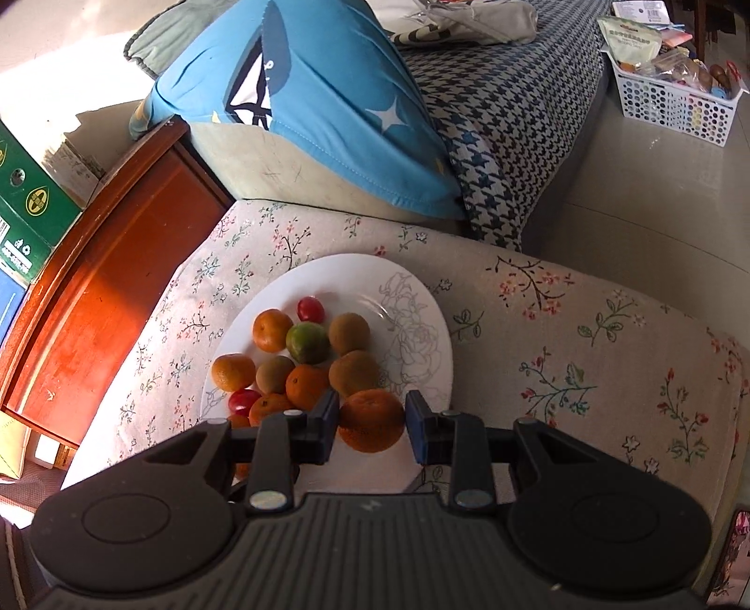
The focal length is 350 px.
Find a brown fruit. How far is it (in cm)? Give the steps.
Position in the image: (355, 371)
Edge pixels: (330, 381), (377, 364)
Span in pixels = √((377 − 330)² + (381 − 364)²) = 50 px
Actual span ≈ 3.0 cm
Depth = focal length × actual span / span in pixels = 350 × 3.0 / 50 = 21.0 cm
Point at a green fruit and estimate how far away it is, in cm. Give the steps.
Position in the image: (308, 346)
Edge pixels: (286, 343), (329, 343)
Span in pixels = 329 − 286 = 43 px
Actual span ≈ 2.9 cm
Depth = focal length × actual span / span in pixels = 350 × 2.9 / 43 = 23.6 cm
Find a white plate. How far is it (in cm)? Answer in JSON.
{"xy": [410, 346], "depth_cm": 20.9}
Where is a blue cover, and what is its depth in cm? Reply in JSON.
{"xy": [313, 72], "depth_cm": 17.9}
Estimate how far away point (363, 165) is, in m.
0.24
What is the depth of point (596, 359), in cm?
16.3
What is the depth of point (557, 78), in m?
0.40
